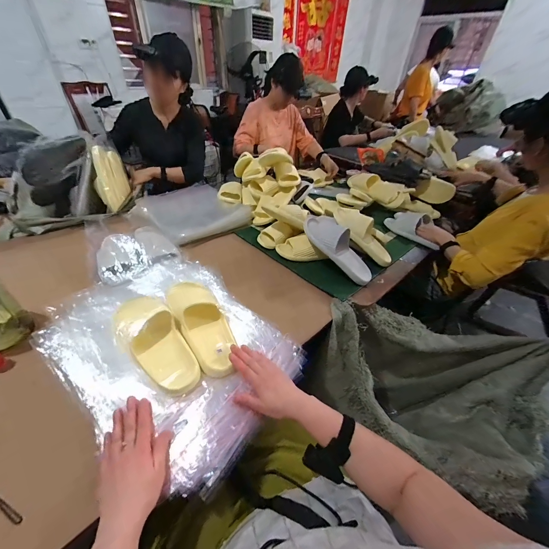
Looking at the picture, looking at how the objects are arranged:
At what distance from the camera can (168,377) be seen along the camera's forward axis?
47.2 centimetres

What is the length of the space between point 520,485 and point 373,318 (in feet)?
1.40

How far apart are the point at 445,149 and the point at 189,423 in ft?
6.25

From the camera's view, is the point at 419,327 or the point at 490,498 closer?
the point at 490,498

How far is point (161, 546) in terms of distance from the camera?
0.41 m

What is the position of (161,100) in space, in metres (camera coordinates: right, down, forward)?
(-0.558, -0.859, 1.230)

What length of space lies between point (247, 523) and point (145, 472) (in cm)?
18.0

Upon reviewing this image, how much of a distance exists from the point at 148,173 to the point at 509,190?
1.76 metres

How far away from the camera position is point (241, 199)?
3.764 ft

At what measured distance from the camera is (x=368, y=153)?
4.984ft

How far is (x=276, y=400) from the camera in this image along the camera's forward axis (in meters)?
0.47

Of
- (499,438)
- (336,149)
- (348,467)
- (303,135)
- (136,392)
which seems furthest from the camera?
(336,149)

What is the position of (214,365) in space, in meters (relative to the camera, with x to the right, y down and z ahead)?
(-0.122, 0.185, 0.507)

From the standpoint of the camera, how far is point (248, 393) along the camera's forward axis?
18.95 inches

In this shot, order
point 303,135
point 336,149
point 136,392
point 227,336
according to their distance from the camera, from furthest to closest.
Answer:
point 336,149 > point 303,135 > point 227,336 > point 136,392

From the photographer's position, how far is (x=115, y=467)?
37.5 centimetres

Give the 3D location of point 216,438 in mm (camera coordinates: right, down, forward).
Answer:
(-100, 282, 429)

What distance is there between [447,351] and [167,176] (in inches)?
56.14

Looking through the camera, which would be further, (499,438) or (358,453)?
(499,438)

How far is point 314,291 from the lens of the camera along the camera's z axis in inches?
29.71

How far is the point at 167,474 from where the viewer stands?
1.285ft

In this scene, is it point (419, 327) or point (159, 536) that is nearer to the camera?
point (159, 536)

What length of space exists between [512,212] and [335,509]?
87.4cm
